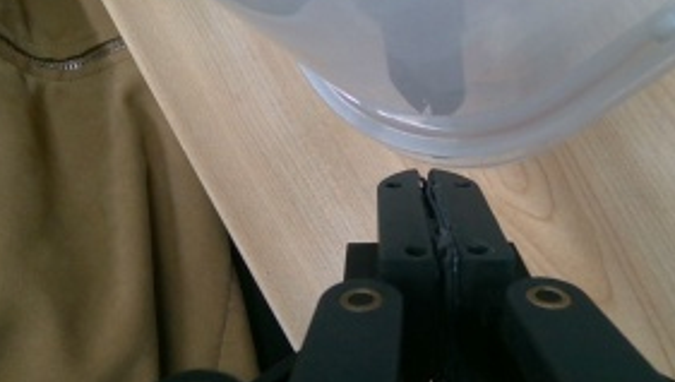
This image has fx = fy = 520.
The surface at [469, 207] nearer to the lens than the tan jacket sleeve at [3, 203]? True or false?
true
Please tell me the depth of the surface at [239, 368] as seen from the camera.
294 mm
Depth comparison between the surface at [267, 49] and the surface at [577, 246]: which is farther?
the surface at [267, 49]
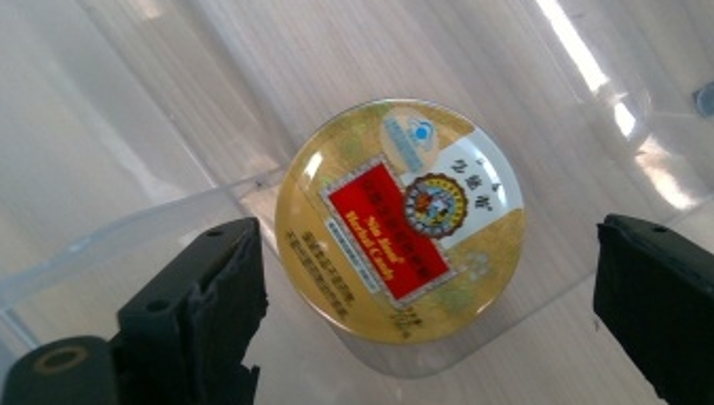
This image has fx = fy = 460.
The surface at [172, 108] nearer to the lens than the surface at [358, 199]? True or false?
false
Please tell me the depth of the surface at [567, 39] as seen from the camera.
139 mm
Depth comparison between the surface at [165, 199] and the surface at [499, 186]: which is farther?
the surface at [165, 199]
